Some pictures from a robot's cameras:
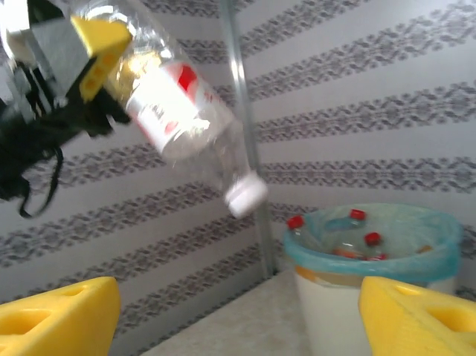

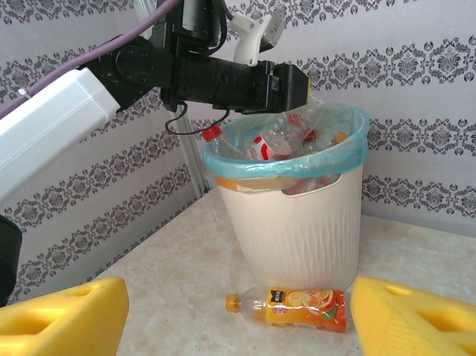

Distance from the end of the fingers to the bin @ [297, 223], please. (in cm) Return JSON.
{"answer_cm": 35.0}

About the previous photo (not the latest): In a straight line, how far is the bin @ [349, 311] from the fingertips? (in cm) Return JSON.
{"answer_cm": 38.5}

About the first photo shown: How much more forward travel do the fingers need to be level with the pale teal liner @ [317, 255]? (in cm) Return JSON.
{"answer_cm": 26.3}

